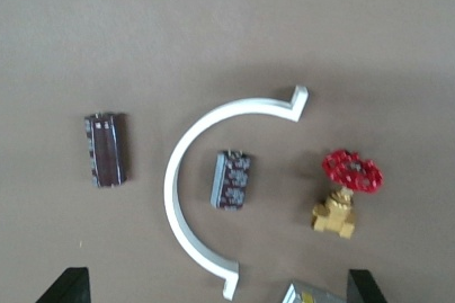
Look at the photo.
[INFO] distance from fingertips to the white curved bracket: 0.240 metres.
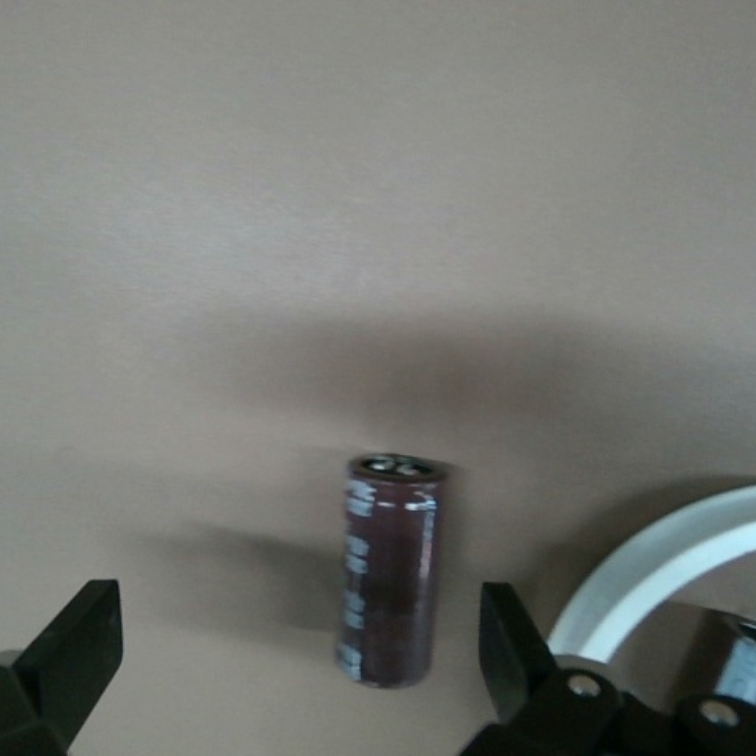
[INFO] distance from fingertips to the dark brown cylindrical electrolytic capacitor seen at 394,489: 0.042 metres.
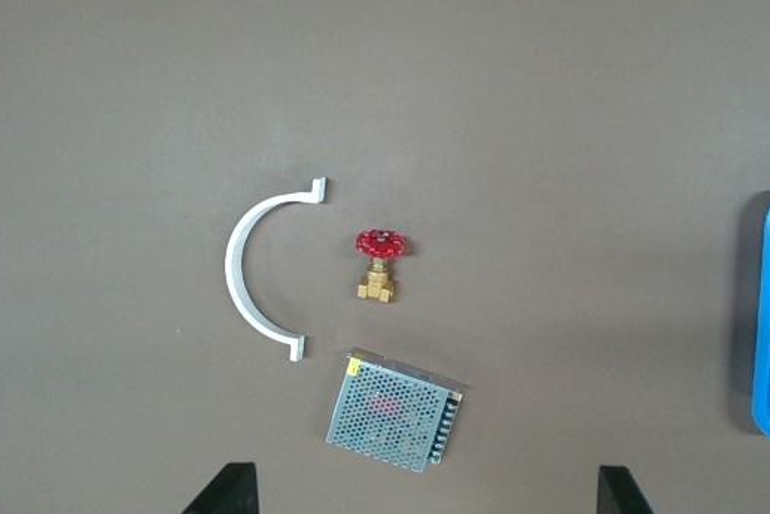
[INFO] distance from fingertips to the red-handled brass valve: 0.442 metres.
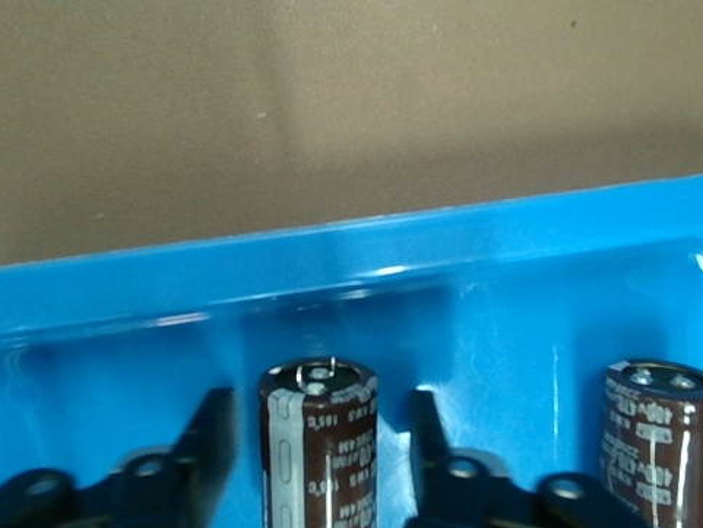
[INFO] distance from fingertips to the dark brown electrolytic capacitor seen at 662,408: 0.093 metres.
